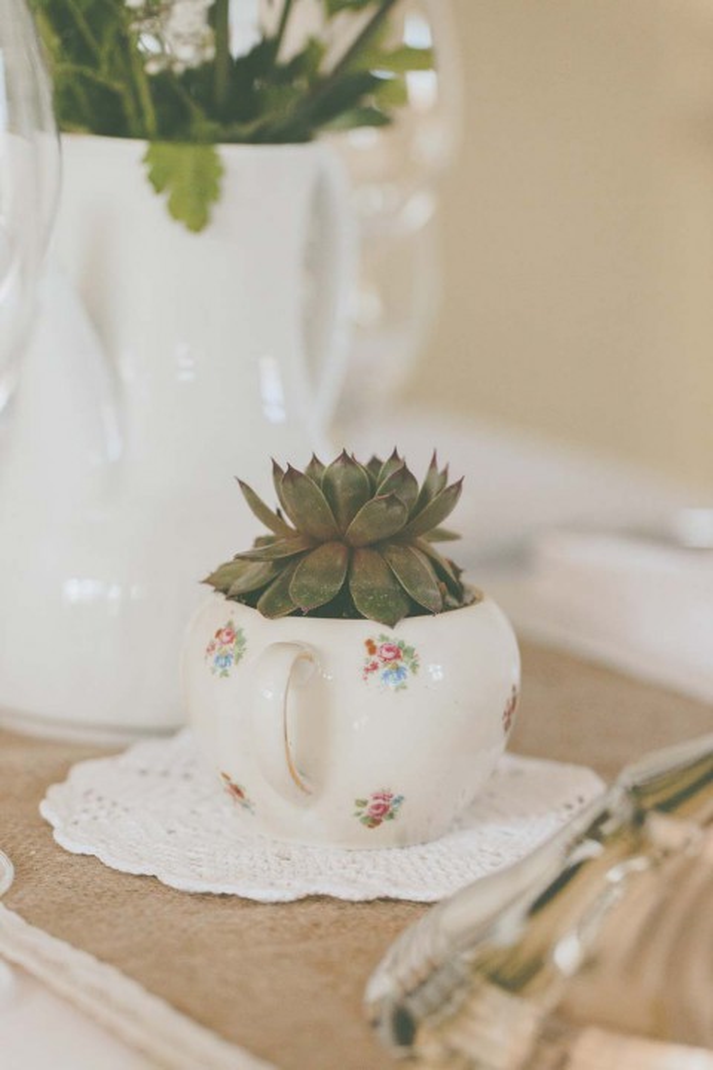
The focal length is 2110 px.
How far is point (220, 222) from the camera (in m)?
0.694
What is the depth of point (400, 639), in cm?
58.1
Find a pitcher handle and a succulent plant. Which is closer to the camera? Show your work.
Pitcher handle: at (333, 289), depth ≈ 75.6 cm
Succulent plant: at (351, 543), depth ≈ 58.8 cm
Compare the depths: 58.8 < 75.6
Answer: succulent plant
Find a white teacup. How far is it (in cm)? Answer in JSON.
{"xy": [351, 720], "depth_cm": 57.5}
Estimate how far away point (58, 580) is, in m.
0.688
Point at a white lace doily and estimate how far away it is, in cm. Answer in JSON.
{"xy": [228, 861], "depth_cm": 59.0}
